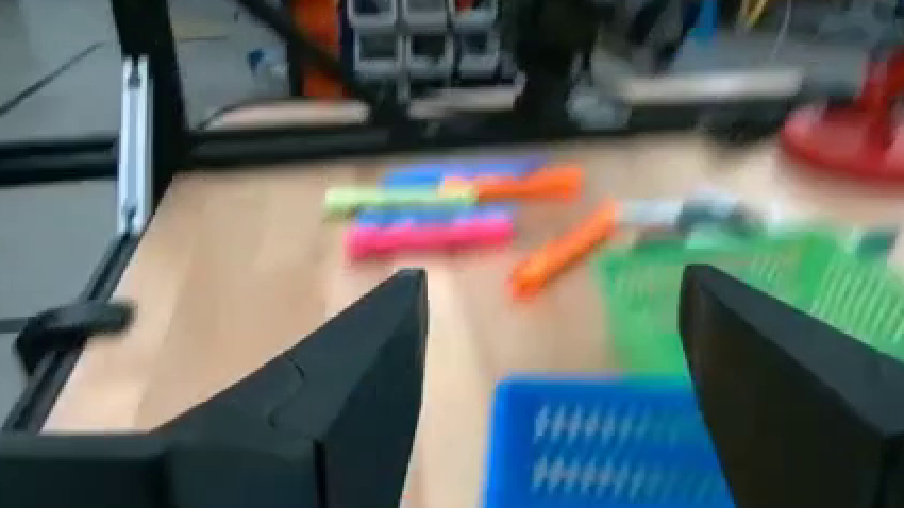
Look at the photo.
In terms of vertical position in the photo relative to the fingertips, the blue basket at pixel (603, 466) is further down.
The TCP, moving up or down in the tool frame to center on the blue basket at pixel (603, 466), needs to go 16.3 cm down.
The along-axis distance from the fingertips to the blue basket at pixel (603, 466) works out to 13.5 cm.
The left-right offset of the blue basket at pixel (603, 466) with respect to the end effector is 4.1 cm to the right.
